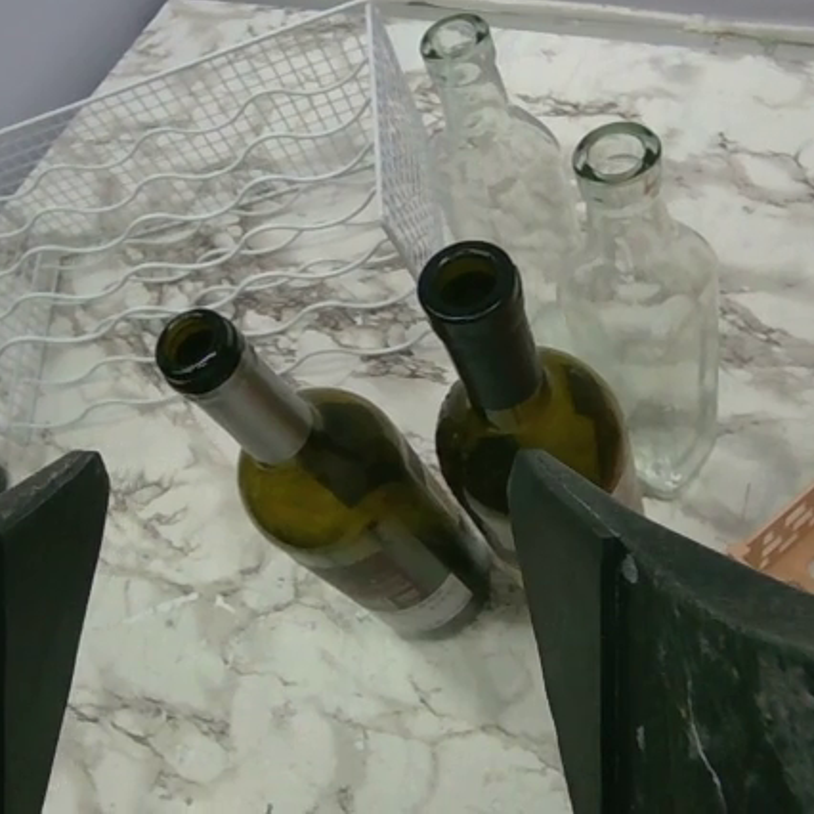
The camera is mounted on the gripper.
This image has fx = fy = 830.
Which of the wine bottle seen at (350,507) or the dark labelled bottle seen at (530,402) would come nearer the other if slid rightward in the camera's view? The wine bottle.
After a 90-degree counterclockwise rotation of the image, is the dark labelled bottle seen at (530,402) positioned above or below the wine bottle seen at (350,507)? Above.
